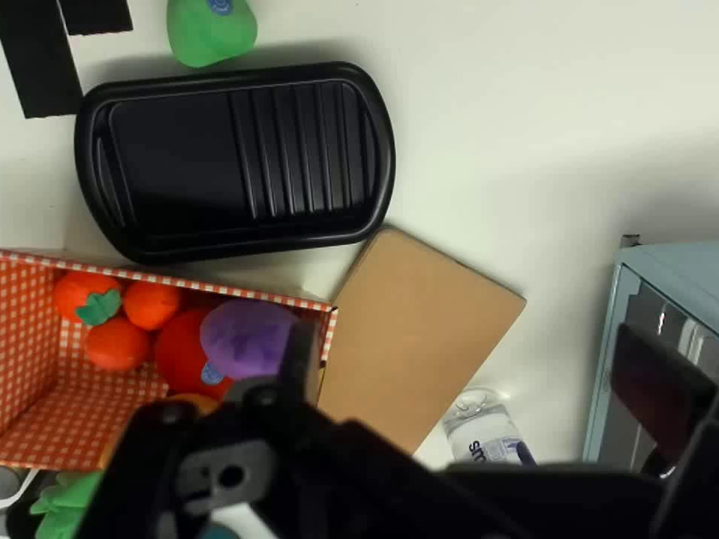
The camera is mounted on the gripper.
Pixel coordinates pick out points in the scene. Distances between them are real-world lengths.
**The spot at pixel (107, 28) and the spot at pixel (39, 343): distance?**
10.7 in

**distance from the spot at pixel (264, 52) to the spot at pixel (688, 147)?**
15.6 in

**How far is the spot at pixel (463, 219) from the spot at pixel (598, 332)?**
8.2 in

**Find the depth of the spot at pixel (264, 52).**
17.4 in

